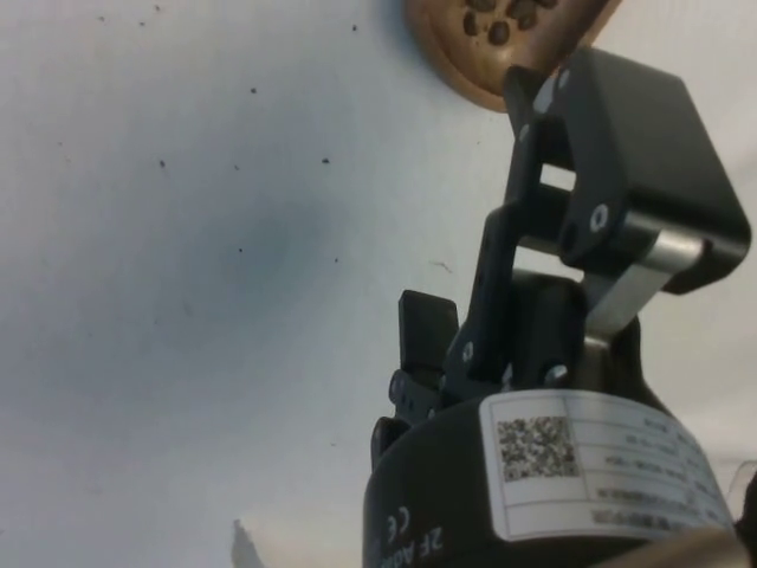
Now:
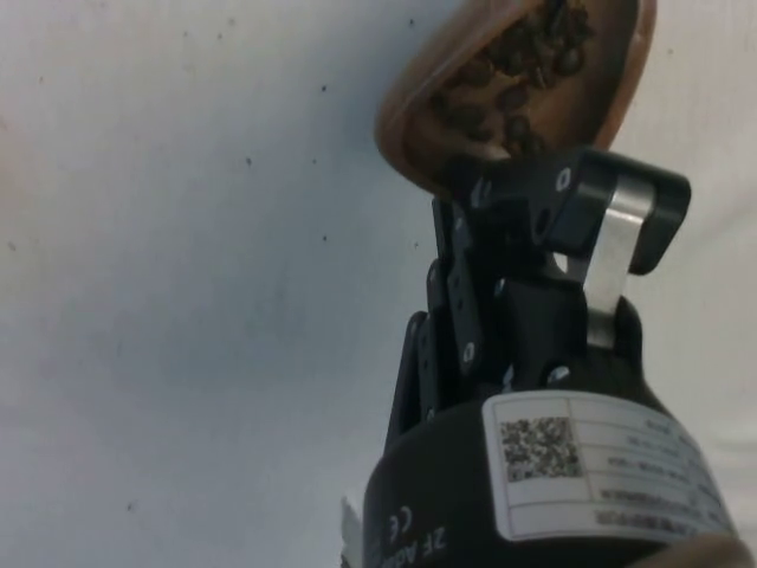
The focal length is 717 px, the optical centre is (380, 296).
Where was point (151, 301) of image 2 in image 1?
[36, 313]
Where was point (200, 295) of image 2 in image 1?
[94, 307]
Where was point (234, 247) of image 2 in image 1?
[138, 257]
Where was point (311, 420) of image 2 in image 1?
[208, 439]
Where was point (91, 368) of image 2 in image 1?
out of view
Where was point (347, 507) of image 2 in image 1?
[240, 529]
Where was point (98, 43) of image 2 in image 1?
out of view
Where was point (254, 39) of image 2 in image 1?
[182, 34]
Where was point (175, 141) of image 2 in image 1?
[79, 139]
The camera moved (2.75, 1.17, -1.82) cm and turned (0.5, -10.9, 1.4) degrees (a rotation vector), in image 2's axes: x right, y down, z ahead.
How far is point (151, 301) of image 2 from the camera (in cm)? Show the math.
Same point in image 1: (36, 313)
Lens distortion: small
Without the rotation = (36, 313) rotated by (-0.5, 10.9, -1.4) degrees = (192, 324)
Disparity in x = 192 - 151 = 41 px
Pixels from centre = 192 - 380 = -188 px
Depth = (focal length · move right - pixels from centre · move ahead) / disparity = (717 · 2.75 - (-188) · (-1.82)) / 41 = (1971.75 - 342.16) / 41 = 1629.59 / 41 = 39.7 cm
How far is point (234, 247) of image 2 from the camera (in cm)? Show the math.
Same point in image 1: (138, 257)
Lens distortion: small
Without the rotation = (138, 257) rotated by (-0.5, 10.9, -1.4) degrees = (282, 269)
Disparity in x = 282 - 234 = 48 px
Pixels from centre = 282 - 380 = -98 px
Depth = (focal length · move right - pixels from centre · move ahead) / disparity = (717 · 2.75 - (-98) · (-1.82)) / 48 = (1971.75 - 178.36) / 48 = 1793.39 / 48 = 37.4 cm
